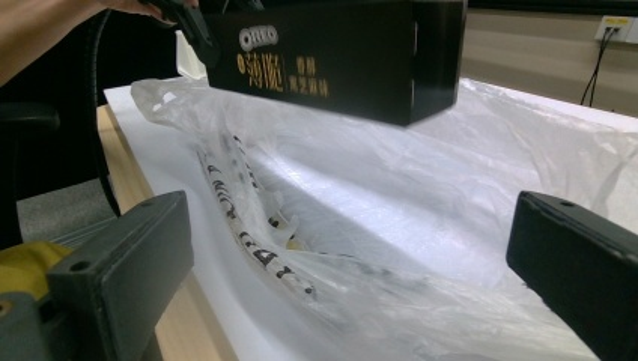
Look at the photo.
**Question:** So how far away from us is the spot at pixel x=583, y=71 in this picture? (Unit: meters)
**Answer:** About 1.226 meters.

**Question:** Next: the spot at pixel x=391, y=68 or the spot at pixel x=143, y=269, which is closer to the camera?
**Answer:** The spot at pixel x=143, y=269.

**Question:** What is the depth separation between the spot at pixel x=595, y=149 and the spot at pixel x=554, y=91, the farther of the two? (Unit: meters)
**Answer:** About 1.002 meters.

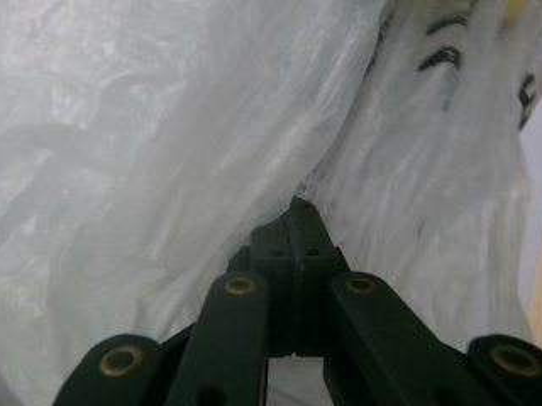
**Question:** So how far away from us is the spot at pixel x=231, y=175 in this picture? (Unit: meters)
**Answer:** About 0.108 meters.

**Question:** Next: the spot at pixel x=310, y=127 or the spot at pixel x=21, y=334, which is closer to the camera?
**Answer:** The spot at pixel x=21, y=334.

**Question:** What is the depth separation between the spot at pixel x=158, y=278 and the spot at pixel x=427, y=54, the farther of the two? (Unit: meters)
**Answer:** About 0.039 meters.

